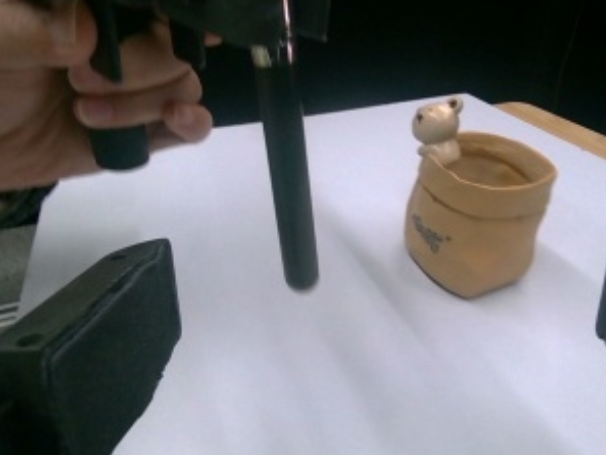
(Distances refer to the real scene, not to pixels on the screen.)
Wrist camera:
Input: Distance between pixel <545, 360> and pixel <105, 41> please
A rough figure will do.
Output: approx. 0.24 metres
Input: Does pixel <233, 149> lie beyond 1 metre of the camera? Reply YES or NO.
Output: NO
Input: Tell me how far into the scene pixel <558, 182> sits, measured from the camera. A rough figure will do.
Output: approx. 0.38 metres
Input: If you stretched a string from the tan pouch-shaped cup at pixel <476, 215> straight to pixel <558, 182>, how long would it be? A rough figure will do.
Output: approx. 0.20 metres
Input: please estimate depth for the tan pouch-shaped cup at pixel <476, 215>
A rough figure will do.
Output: approx. 0.23 metres
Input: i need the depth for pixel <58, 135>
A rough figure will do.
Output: approx. 0.22 metres
